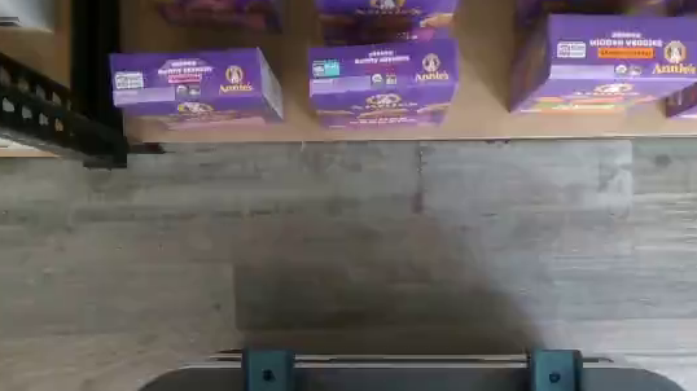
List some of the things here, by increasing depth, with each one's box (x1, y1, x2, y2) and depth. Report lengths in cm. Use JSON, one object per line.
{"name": "purple box", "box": [310, 39, 459, 128], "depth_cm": 71.6}
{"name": "purple box", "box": [110, 48, 282, 128], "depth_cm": 72.2}

